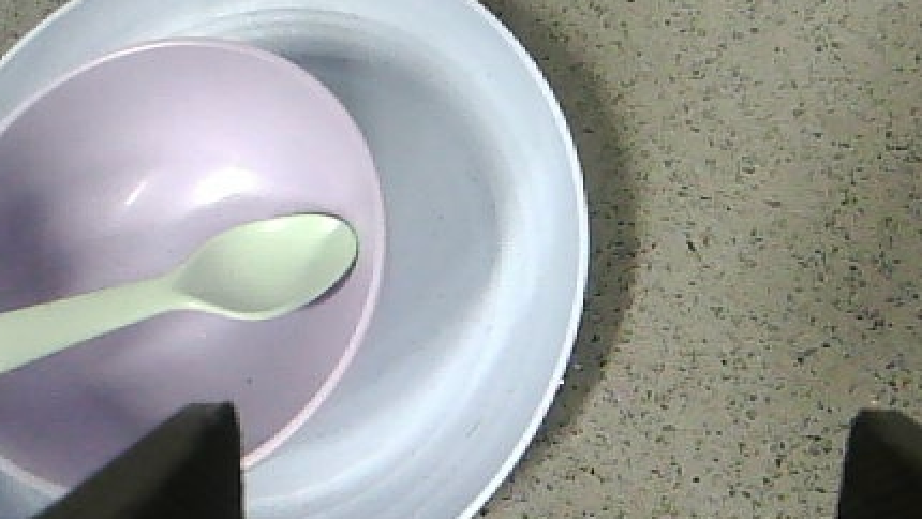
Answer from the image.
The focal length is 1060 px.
Tell me how far the end effector's fingertips are from the small pale mint-green plastic spoon. (in centimetres)
22.9 centimeters
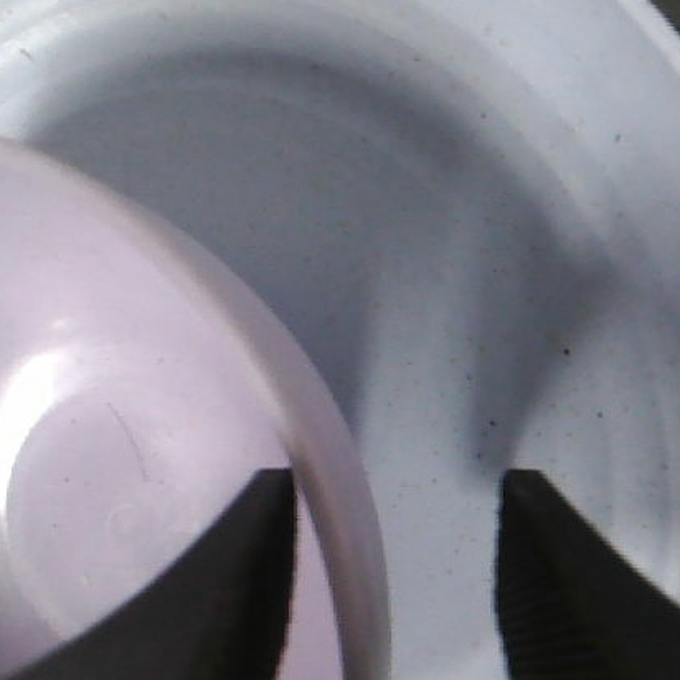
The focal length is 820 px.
Tell me how far the end effector's fingertips are from the bowl at pixel (83, 383). (in centimetres)
7.3 centimeters
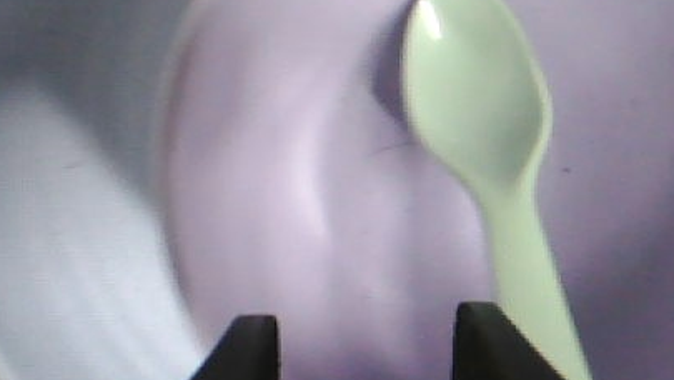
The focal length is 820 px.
Tell me how far the end effector's fingertips are from the small pale mint-green plastic spoon. (in centimetres)
8.8 centimeters
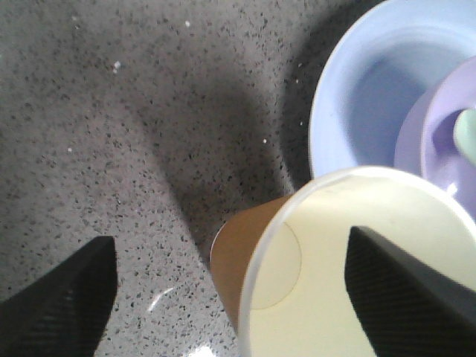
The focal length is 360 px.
Tell me how far the end effector's fingertips are from the small pale mint-green plastic spoon. (in centimetres)
22.2 centimeters
